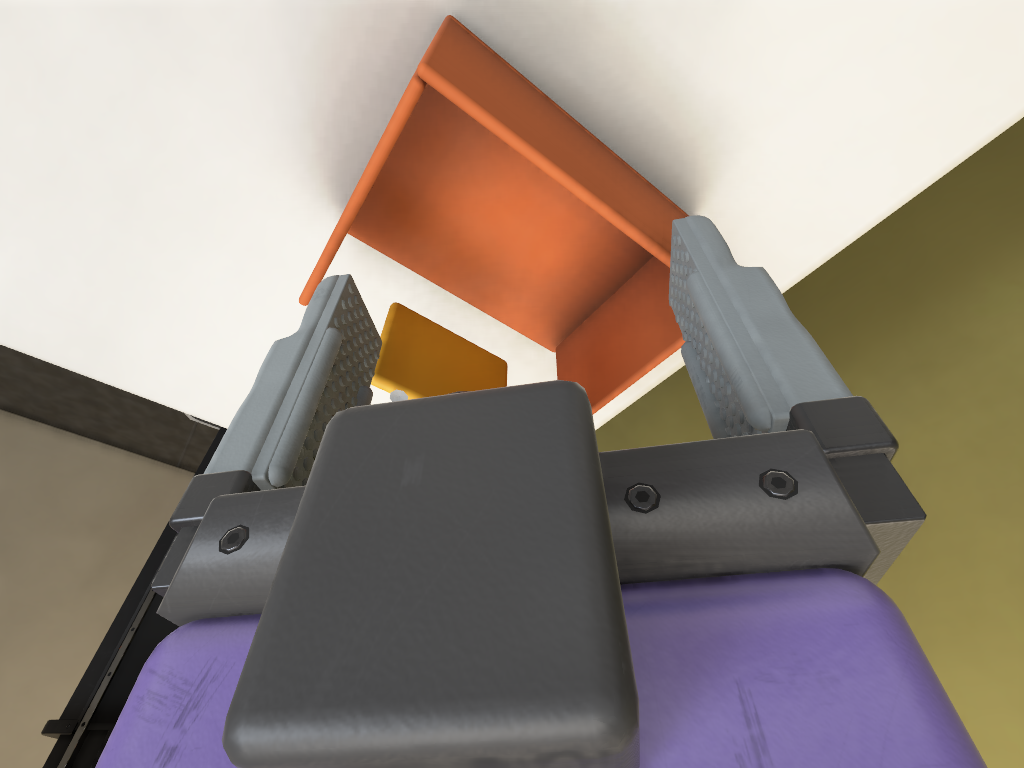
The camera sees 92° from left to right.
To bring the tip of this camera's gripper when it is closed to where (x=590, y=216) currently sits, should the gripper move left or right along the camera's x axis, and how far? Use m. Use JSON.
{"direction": "right", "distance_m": 0.035}

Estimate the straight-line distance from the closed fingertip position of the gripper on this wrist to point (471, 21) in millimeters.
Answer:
101

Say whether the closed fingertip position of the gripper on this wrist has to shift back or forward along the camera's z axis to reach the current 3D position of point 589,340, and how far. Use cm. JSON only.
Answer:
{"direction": "forward", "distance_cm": 9.4}

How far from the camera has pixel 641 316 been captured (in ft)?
0.726

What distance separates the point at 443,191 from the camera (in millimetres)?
216

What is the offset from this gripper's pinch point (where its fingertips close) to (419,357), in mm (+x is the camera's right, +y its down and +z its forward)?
(-40, 19, 56)

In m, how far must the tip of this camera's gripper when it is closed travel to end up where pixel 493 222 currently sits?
0.083

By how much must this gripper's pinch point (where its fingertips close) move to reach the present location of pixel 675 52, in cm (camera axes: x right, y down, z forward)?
(5.9, -9.0, 2.6)

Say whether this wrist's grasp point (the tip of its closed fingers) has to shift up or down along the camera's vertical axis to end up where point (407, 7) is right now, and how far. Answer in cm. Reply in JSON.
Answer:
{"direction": "up", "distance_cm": 10.0}

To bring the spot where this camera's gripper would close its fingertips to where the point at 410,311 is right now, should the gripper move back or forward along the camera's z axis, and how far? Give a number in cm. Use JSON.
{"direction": "forward", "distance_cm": 6.9}

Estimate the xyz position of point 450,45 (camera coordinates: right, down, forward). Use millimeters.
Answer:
(-19, -103, 151)

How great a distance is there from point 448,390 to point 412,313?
4.2cm

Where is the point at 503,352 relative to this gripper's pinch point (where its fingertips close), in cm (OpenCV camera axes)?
(-0.5, 1.2, 13.2)

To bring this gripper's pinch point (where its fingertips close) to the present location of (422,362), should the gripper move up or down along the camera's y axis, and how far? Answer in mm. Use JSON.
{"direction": "down", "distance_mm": 21}

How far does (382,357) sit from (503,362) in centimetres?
6.7

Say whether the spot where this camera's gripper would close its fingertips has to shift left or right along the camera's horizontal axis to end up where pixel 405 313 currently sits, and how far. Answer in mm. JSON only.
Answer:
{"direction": "left", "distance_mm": 48}

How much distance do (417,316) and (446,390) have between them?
1.58 inches

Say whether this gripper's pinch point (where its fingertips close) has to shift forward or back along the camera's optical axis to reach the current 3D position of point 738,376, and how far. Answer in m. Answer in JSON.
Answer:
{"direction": "back", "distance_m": 0.060}

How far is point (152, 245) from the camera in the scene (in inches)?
9.55

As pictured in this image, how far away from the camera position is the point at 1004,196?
0.728m
